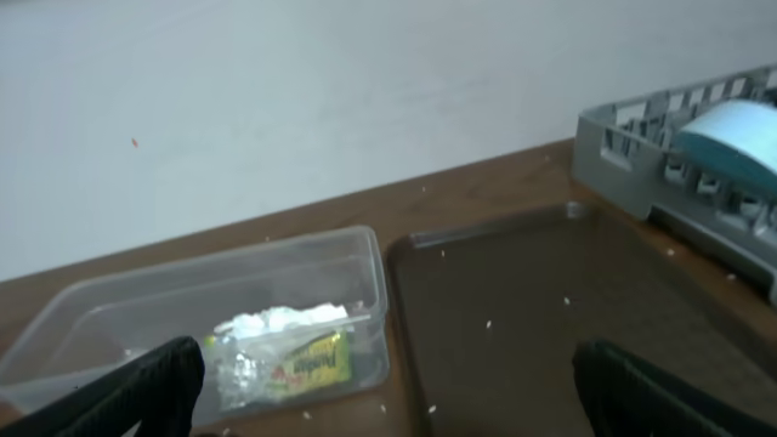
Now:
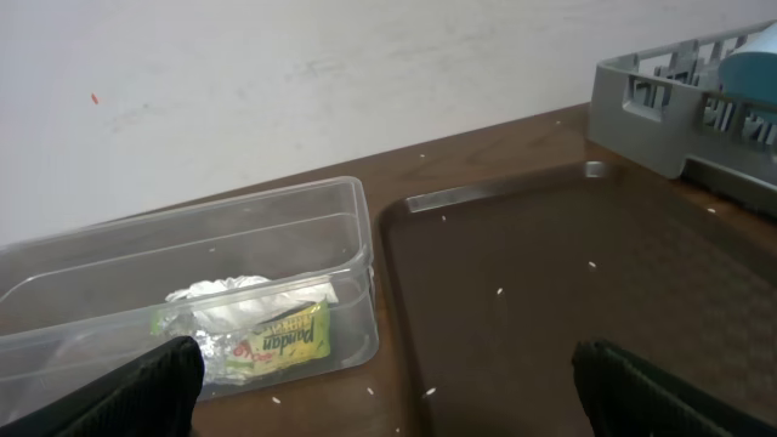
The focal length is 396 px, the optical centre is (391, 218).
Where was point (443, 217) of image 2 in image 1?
[443, 253]
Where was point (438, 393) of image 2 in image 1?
[438, 411]
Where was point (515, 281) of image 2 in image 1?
[502, 314]
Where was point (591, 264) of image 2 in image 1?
[566, 300]
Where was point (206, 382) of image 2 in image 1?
[249, 401]
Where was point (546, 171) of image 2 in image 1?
[533, 211]
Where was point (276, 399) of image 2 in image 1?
[307, 415]
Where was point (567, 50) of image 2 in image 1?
[556, 92]
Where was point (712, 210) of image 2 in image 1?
[671, 252]
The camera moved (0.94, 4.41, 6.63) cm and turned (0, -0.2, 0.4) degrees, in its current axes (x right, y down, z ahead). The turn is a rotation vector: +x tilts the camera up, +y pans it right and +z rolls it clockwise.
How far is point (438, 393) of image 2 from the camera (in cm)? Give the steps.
In image 1: (438, 411)
Lens distortion: small
Without the rotation = (438, 411) rotated by (0, 0.2, -0.4) degrees = (441, 411)
Disparity in y = 411 - 393 = 18 px
Pixels from centre = 411 - 218 = 193 px
Depth = (focal length * move down - pixels from centre * move ahead) / disparity = (396 * 4.41 - 193 * 6.63) / 18 = (1746.36 - 1279.59) / 18 = 466.77 / 18 = 25.9 cm
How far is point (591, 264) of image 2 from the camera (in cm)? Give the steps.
In image 1: (566, 300)
Lens distortion: small
Without the rotation = (566, 300) rotated by (0, 0.2, -0.4) degrees = (568, 299)
Disparity in y = 299 - 264 = 35 px
Pixels from centre = 299 - 218 = 81 px
Depth = (focal length * move down - pixels from centre * move ahead) / disparity = (396 * 4.41 - 81 * 6.63) / 35 = (1746.36 - 537.03) / 35 = 1209.33 / 35 = 34.6 cm
